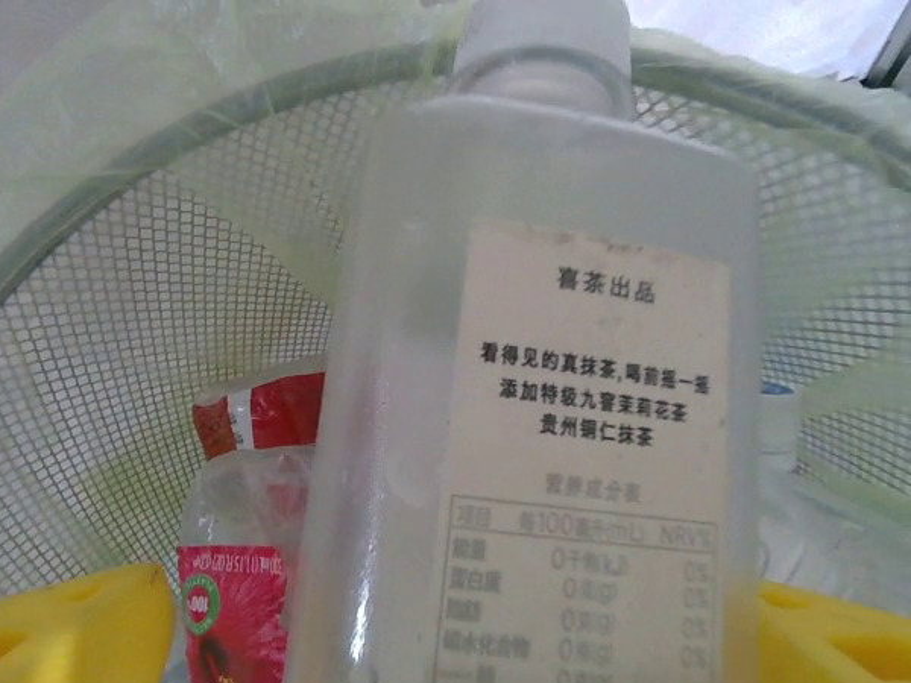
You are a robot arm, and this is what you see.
1. If you want to line up with the white-capped bottle at 527,557, is it a left or a right move?
right
2. In the wrist image, what vertical offset does the white-capped bottle at 527,557 have from the end effector's pointing axis? Measure in centimeters. A rough figure will do.
up 3
